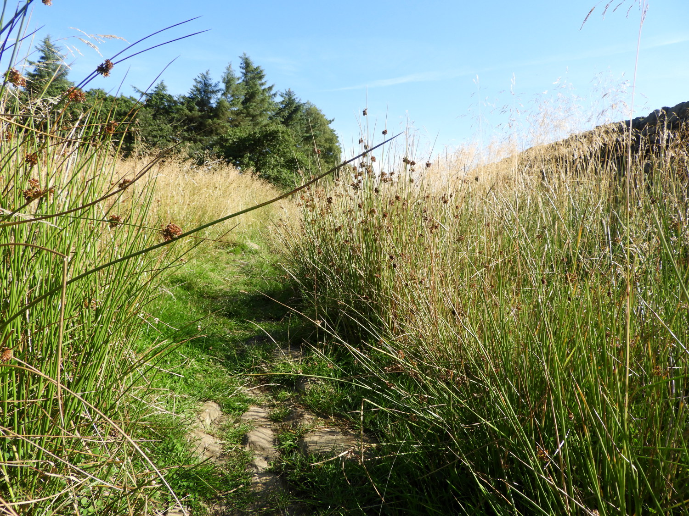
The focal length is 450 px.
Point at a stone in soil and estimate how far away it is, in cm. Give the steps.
Pixel: (330, 444)
Endpoints: (299, 441), (361, 445)
Size in pixels = sqrt((361 - 299)^2 + (445 - 441)^2) = 62 px
True size ≈ 25.0 cm
Depth = focal length * true size / size in pixels = 450 * 25.0 / 62 = 181.5 cm
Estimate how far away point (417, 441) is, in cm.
166.4
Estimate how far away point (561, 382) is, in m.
1.537
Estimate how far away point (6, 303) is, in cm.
151.0
